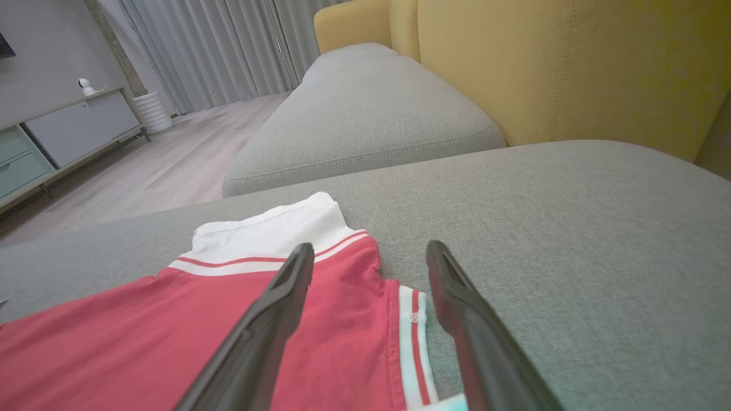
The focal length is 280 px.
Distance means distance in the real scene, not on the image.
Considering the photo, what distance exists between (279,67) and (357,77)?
2.79 metres

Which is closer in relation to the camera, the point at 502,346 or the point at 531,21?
the point at 502,346

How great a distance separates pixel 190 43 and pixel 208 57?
0.694ft

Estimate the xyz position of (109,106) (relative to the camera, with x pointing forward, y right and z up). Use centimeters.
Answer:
(215.7, -204.4, 97.5)

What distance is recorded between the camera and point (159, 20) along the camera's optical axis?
2.85m

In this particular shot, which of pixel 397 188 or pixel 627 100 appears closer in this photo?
pixel 397 188

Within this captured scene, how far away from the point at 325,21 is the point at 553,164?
2.67 meters

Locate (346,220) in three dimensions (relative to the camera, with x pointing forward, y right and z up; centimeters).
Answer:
(25.2, -1.7, 0.8)

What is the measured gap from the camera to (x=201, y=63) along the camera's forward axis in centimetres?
310.8

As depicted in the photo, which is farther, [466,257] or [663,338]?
[466,257]

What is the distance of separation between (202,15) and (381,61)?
9.646 ft

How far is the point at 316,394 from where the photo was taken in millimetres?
126

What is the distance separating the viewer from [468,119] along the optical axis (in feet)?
1.67

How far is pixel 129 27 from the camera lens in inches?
108.61

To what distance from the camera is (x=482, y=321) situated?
0.241 ft

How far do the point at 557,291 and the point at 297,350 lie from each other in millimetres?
147

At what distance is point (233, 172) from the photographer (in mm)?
537

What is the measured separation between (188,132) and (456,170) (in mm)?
2896

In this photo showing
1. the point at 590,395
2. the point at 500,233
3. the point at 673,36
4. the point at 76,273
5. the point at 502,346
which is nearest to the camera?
the point at 502,346

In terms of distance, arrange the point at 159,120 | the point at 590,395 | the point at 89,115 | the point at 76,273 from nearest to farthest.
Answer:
1. the point at 590,395
2. the point at 76,273
3. the point at 89,115
4. the point at 159,120

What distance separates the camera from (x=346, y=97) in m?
0.70

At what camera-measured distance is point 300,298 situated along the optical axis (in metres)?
0.09

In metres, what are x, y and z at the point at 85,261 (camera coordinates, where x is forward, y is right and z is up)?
(0.282, -0.291, -0.034)
